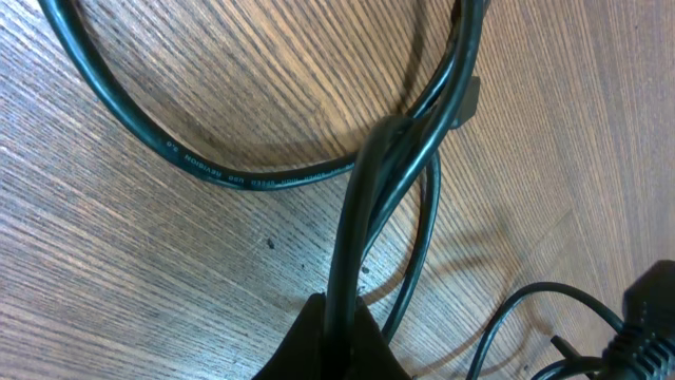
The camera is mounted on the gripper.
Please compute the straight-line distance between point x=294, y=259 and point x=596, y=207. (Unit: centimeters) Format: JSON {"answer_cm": 22.1}
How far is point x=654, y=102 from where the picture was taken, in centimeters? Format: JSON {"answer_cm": 22.4}
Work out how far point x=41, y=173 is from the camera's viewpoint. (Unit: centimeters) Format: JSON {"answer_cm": 8.5}
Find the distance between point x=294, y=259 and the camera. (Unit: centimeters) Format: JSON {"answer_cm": 13.0}
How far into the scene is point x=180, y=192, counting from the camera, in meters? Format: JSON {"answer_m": 0.103}
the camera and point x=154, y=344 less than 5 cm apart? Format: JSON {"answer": false}
